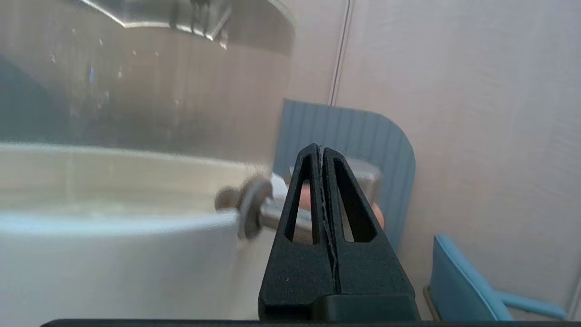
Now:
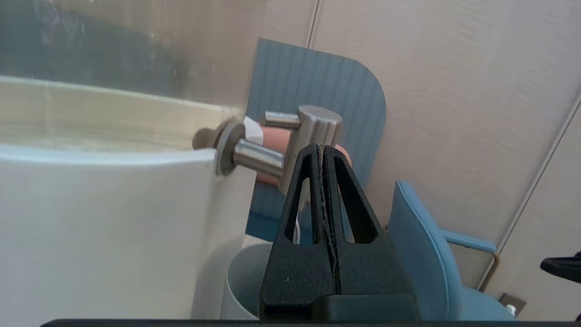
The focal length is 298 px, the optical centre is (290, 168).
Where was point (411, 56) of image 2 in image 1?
[435, 107]
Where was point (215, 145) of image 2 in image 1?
[238, 205]
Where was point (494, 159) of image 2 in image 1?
[543, 209]
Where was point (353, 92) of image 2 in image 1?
[379, 145]
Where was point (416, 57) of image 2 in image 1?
[440, 108]
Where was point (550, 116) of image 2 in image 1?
out of view
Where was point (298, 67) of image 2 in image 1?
[322, 124]
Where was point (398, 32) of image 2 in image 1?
[419, 85]
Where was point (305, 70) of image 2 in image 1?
[329, 126]
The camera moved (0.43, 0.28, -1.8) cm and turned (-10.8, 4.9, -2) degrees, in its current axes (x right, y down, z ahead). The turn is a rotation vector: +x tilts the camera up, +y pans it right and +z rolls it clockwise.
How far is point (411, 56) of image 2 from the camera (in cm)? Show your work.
In image 1: (435, 107)
Lens distortion: small
Corrected for the turn = (435, 107) rotated by (10.8, -4.9, 2) degrees = (415, 54)
Disparity in x = 415 - 411 = 4 px, too small to triangulate
Depth by eye ≈ 93.7 cm
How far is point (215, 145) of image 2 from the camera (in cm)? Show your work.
In image 1: (238, 205)
Lens distortion: small
Corrected for the turn = (238, 205) rotated by (10.8, -4.9, 2) degrees = (211, 146)
Disparity in x = 211 - 215 = -4 px, too small to triangulate
Depth by eye ≈ 16.8 cm
